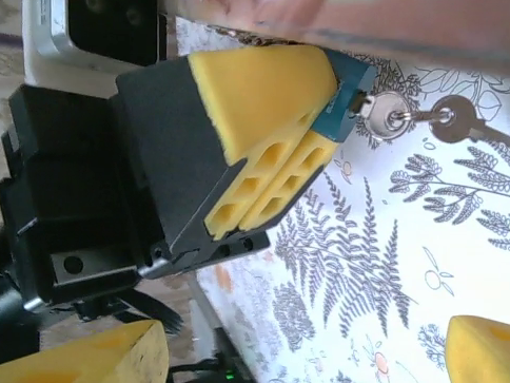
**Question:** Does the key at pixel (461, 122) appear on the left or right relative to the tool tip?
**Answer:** Right.

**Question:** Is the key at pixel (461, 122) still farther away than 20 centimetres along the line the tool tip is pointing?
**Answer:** No.

